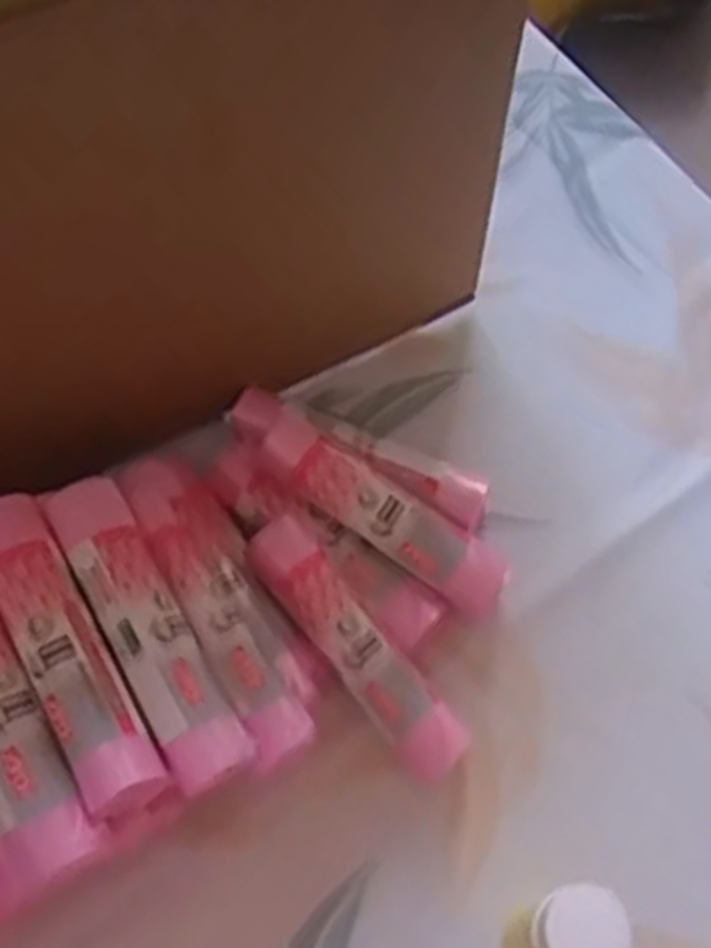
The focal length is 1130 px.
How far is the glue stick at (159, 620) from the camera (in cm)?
41.2
